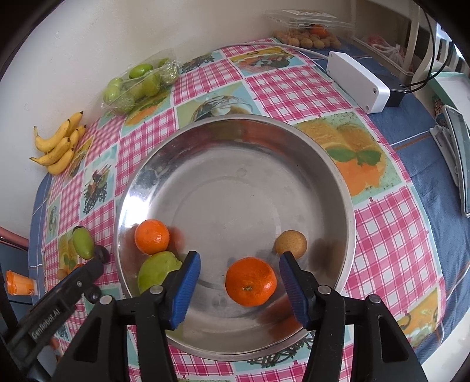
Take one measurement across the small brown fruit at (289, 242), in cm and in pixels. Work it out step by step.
Real size ≈ 2.7 cm
Edges: (274, 240), (307, 246)
Size in pixels = sqrt((307 - 274)^2 + (246 - 240)^2) = 34 px
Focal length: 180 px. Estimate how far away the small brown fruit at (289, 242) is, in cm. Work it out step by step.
Distance = focal length * real size / size in pixels = 180 * 2.7 / 34 = 14.3 cm
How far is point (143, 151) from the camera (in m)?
0.24
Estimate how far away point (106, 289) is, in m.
0.18
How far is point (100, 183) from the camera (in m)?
0.25
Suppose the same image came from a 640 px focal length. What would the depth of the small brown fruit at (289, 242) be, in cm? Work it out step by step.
Distance = focal length * real size / size in pixels = 640 * 2.7 / 34 = 50.8 cm
